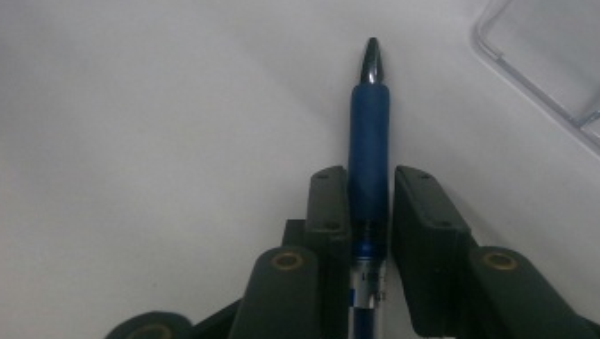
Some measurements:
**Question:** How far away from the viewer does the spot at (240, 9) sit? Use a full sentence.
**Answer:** The spot at (240, 9) is at a depth of 12.5 cm.

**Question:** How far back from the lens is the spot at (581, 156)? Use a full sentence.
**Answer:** Measured from the camera, the spot at (581, 156) is 10.6 cm away.

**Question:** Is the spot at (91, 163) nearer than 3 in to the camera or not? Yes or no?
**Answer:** No

